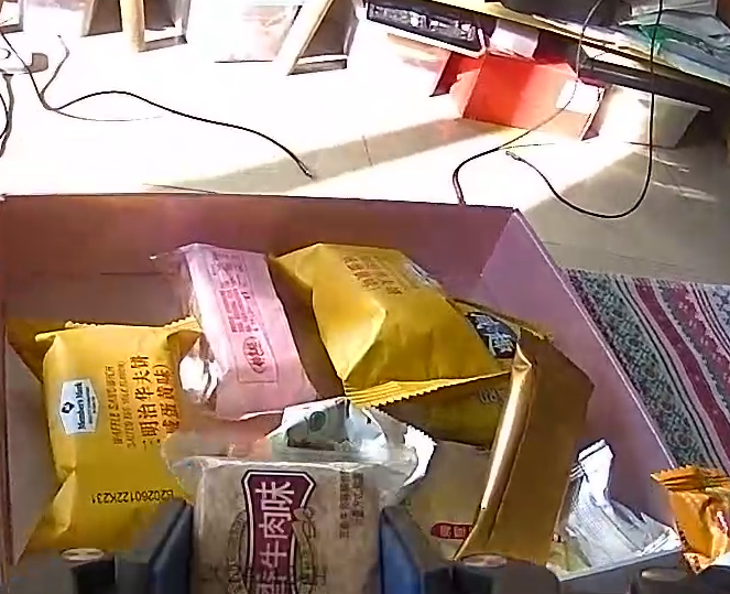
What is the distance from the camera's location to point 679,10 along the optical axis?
1215 mm

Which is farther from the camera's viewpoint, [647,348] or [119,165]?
[119,165]

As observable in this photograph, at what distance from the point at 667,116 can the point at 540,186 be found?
363 millimetres

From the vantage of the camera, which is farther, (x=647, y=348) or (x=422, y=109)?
(x=422, y=109)

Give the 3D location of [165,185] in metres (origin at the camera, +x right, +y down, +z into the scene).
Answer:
(-0.234, -0.133, 0.948)

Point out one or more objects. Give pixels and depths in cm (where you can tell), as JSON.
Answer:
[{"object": "clear-wrapped beef snack", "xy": [289, 565]}, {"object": "tall gold pouch", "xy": [529, 461], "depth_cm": 28.9}, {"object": "pink box", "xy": [44, 229], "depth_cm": 32.6}, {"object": "pink wrapper", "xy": [242, 328], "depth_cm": 31.4}]

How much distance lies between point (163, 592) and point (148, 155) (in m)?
0.929

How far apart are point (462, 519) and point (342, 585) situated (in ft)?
0.564

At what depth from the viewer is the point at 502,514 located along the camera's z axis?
10.91 inches

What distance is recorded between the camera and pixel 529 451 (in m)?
0.290

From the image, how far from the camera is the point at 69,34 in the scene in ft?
3.679

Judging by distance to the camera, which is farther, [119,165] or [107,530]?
[119,165]

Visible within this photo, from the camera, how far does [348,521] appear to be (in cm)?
13.6

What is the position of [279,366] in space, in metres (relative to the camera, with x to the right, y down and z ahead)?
(-0.032, 0.026, 0.305)

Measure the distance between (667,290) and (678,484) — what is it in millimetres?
305

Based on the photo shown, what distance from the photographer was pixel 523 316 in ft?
1.328

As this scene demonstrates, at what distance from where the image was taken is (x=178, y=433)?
25.3 cm

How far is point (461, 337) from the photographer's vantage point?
31.0 centimetres
